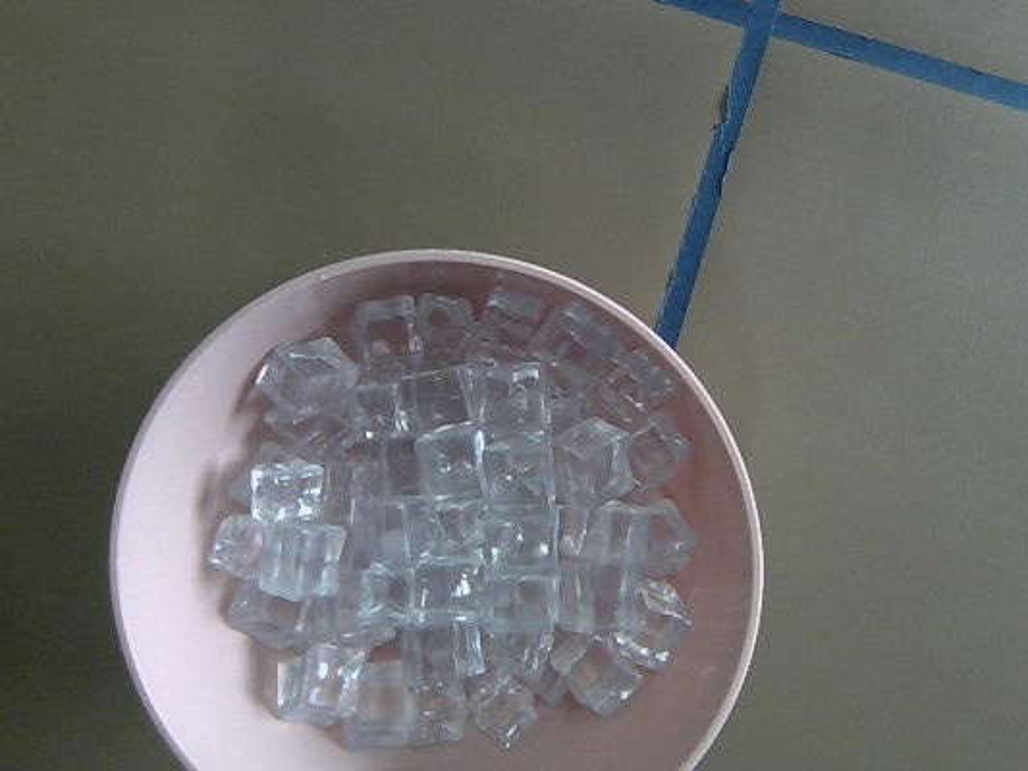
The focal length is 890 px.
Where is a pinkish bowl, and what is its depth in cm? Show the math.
Location: (203, 679)
Endpoints: (114, 510), (755, 510)
Size in the image = 755 - 114 = 641 px
Actual size ≈ 19.8 cm
Depth = focal length * actual size / size in the image = 890 * 19.8 / 641 = 27.5 cm
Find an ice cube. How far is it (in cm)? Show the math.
Location: (319, 679)
Endpoints: (313, 722), (325, 644)
Size in the image = sqrt((325 - 313)^2 + (722 - 644)^2) = 79 px
Actual size ≈ 2.8 cm
Depth = focal length * actual size / size in the image = 890 * 2.8 / 79 = 31.5 cm
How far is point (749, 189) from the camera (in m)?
0.37
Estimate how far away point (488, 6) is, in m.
0.36
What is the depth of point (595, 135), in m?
0.36
